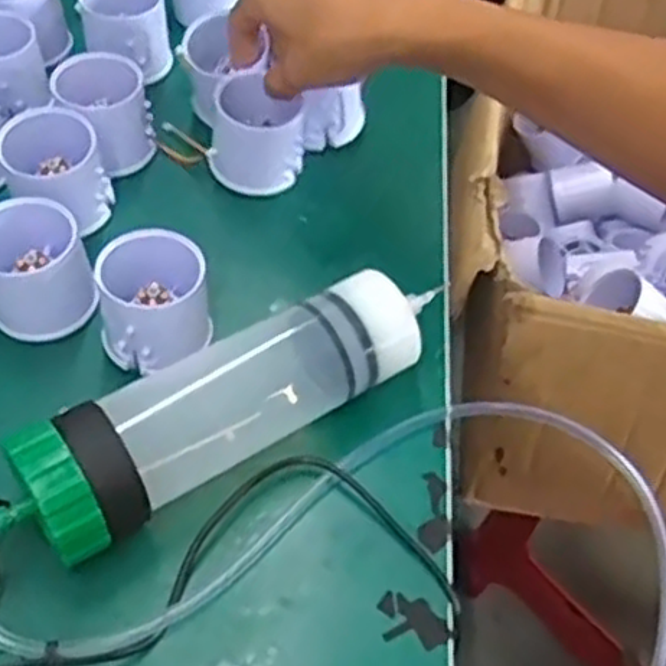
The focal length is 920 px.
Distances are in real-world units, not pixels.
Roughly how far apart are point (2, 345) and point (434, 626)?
261 millimetres

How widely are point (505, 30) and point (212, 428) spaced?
0.235 meters

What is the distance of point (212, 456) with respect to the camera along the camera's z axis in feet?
1.462

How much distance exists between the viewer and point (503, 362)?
55.9 cm

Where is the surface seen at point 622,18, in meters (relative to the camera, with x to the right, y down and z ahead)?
(0.242, -0.264, 0.757)

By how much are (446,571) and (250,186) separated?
258 mm

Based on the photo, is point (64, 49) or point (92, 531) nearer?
point (92, 531)

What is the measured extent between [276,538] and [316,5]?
0.849 feet

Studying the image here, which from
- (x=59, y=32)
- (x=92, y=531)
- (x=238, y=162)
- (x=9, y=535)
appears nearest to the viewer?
(x=92, y=531)

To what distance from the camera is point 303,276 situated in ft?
1.707

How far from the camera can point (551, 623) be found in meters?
1.028

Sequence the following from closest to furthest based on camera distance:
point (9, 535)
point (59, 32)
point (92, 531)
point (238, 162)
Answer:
point (92, 531)
point (9, 535)
point (238, 162)
point (59, 32)

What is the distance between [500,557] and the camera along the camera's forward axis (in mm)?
1073

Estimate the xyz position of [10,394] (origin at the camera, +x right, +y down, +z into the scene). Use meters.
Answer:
(-0.160, 0.030, 0.466)

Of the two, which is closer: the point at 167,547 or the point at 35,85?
the point at 167,547

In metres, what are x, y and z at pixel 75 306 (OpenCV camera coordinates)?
(-0.133, -0.014, 0.482)

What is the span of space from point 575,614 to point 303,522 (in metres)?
0.672

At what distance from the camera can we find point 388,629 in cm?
39.8

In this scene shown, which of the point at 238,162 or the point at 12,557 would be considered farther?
the point at 238,162

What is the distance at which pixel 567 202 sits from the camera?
79.2 centimetres

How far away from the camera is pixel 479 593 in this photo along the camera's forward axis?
110.9 cm

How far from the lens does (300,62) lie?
472 mm

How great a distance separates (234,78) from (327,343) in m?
0.192
